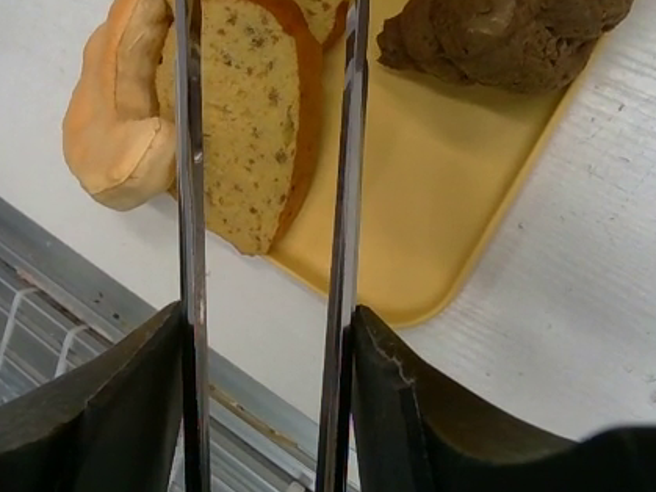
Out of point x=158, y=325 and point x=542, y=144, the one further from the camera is point x=542, y=144.
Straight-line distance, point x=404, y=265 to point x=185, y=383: 159 mm.
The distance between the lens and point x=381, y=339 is 120 mm.
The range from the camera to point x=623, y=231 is 247 mm.
